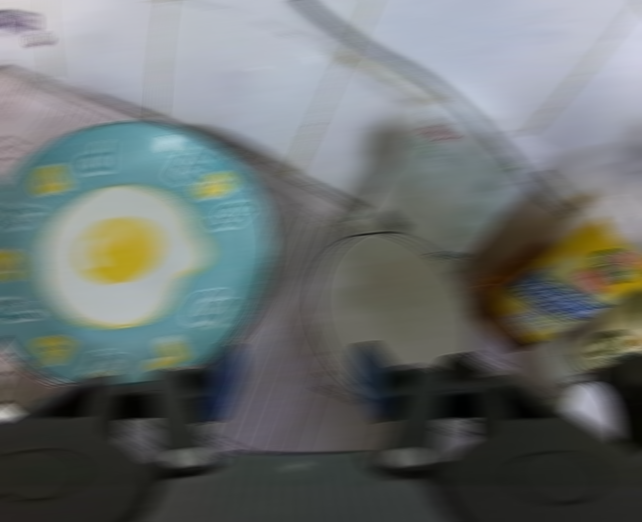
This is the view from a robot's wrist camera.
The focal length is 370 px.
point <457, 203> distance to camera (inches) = 10.3
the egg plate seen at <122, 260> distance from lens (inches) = 8.7
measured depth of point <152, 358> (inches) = 7.5
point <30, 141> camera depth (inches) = 10.0
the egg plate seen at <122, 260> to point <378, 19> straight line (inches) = 9.3
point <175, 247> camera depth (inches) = 9.3
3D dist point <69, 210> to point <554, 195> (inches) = 15.4
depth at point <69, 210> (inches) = 8.7
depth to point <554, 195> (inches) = 11.0
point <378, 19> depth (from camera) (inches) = 8.4
